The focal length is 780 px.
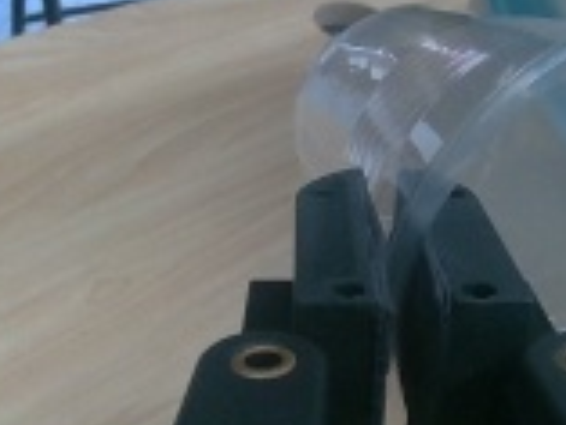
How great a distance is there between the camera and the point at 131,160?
0.389 metres

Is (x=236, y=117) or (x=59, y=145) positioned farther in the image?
(x=236, y=117)

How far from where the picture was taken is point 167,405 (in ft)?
0.970

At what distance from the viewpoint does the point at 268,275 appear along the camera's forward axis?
0.345 meters

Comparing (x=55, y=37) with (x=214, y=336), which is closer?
(x=214, y=336)

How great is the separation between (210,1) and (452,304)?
0.454 meters

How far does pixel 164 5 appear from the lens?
19.45 inches

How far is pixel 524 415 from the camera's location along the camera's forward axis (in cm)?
7.3

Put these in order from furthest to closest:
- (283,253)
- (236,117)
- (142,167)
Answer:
1. (236,117)
2. (142,167)
3. (283,253)

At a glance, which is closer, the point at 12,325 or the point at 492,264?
the point at 492,264

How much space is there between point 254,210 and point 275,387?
0.304m

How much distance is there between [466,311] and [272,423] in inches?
0.98

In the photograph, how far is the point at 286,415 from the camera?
0.066 m

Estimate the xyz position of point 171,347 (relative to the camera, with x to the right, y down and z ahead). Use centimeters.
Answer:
(-4.4, 5.4, 31.4)

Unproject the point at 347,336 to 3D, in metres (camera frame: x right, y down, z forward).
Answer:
(0.007, 0.013, 0.082)

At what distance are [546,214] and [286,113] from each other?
25.6 centimetres

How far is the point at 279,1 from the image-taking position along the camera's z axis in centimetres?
51.4

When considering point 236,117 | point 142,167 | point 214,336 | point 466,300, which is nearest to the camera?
point 466,300

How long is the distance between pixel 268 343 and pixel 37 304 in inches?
10.48

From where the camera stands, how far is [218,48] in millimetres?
468

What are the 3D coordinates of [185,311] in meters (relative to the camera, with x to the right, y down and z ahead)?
(-0.040, 0.041, 0.327)

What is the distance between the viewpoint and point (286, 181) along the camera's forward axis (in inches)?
15.37

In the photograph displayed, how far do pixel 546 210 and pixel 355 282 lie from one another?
0.117 m
